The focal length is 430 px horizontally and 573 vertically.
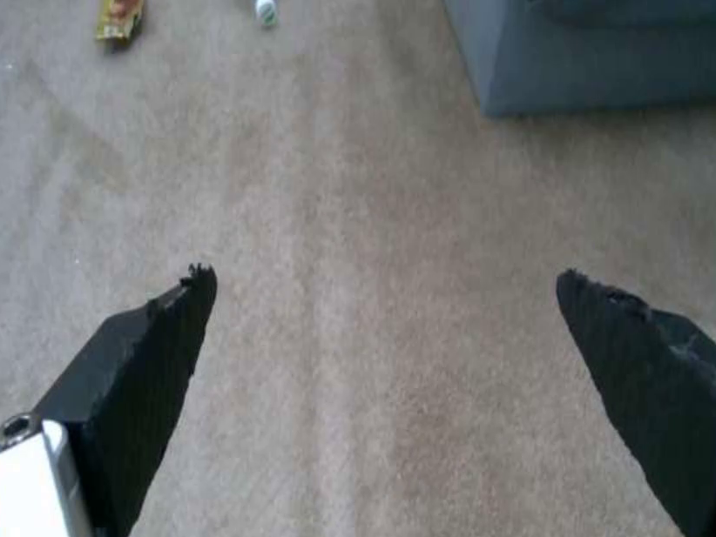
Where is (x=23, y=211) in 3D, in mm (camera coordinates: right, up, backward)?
(-419, 54, -528)

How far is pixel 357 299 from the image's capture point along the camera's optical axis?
0.453 m

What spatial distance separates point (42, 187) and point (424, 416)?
0.530 meters

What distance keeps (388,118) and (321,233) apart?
0.182m

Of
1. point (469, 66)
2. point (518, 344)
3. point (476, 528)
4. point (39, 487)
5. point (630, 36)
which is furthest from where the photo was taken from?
point (469, 66)

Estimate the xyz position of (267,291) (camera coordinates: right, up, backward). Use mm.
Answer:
(-98, -19, -460)

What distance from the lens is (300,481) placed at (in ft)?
1.191

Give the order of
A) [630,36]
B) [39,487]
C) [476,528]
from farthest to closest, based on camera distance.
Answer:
[630,36]
[476,528]
[39,487]

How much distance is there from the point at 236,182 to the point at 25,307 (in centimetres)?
25.2

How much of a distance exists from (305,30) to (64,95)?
0.379 m

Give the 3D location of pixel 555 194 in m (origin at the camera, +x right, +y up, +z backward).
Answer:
(0.241, 0.068, -0.520)

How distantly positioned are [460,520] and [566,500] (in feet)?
0.299

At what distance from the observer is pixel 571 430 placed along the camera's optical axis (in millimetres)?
380

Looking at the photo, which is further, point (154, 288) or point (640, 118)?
point (640, 118)

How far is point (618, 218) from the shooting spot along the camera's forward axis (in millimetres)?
499

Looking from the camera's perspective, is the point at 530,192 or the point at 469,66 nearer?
the point at 530,192

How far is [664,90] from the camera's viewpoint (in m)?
0.571

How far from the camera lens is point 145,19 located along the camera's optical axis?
0.747 metres

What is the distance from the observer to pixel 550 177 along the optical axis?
0.535 meters

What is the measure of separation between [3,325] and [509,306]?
1.763 feet

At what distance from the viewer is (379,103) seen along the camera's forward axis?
616 mm

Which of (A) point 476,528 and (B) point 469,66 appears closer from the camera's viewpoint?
(A) point 476,528

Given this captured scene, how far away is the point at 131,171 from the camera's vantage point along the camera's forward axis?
55.9 centimetres
